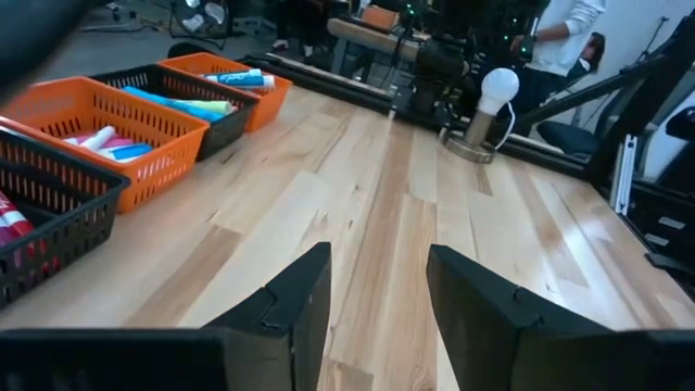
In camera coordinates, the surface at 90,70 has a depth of 103 inches.
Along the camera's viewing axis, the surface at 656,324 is 14 inches out.
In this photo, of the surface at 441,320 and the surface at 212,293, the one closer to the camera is the surface at 441,320.
